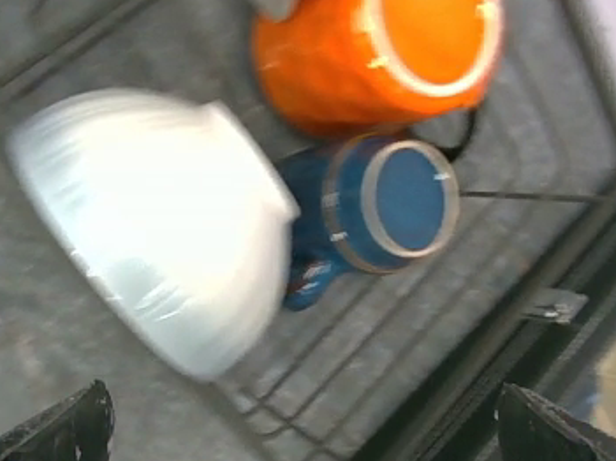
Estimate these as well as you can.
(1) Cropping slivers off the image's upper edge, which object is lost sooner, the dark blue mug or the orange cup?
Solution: The orange cup
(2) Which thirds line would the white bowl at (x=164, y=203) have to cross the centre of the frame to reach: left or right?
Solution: Right
